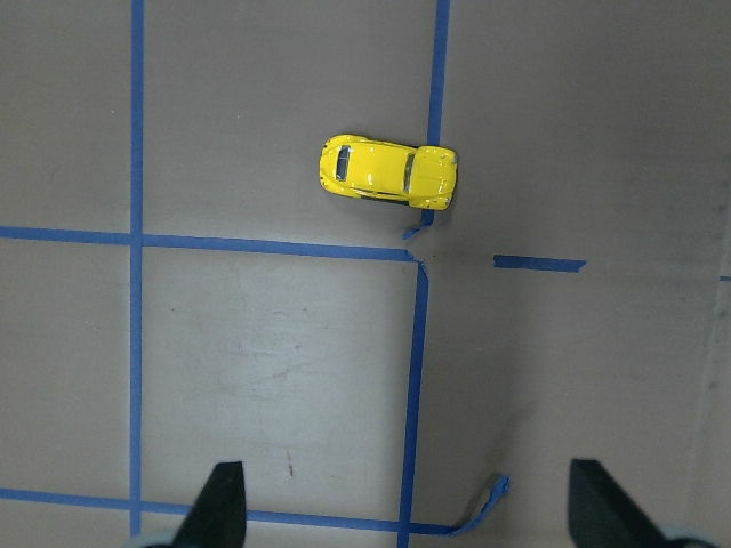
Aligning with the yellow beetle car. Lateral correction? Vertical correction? 0.02 m left; 0.11 m up
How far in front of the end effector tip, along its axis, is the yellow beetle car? 0.24 m
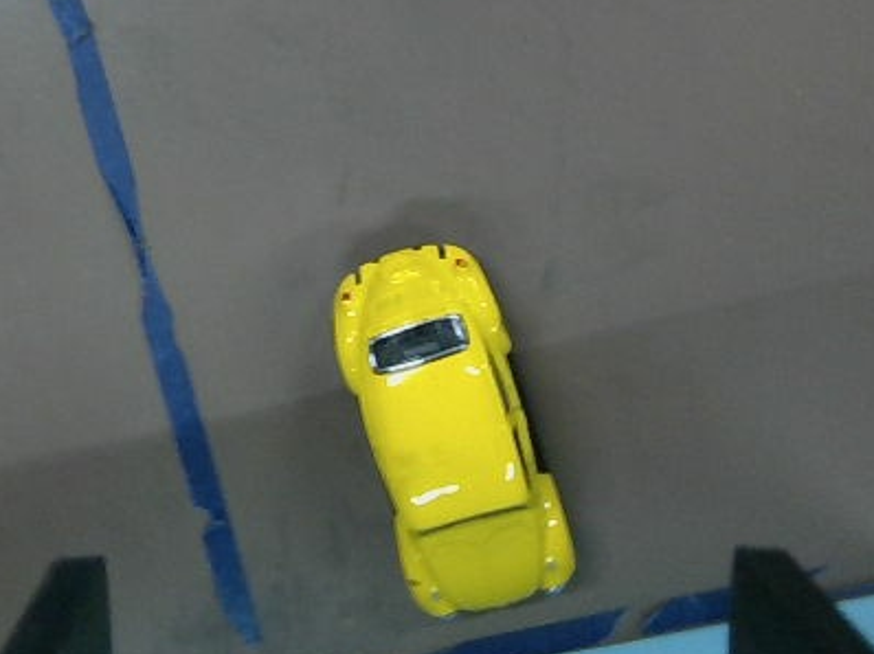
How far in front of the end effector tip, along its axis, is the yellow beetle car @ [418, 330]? 0.11 m
